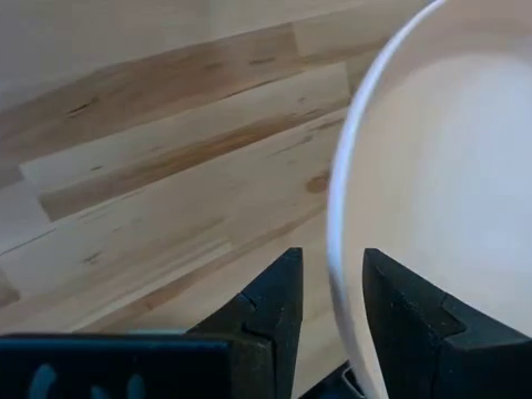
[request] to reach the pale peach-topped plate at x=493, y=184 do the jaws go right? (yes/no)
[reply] yes
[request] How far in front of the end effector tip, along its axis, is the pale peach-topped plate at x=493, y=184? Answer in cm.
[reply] 6.2 cm
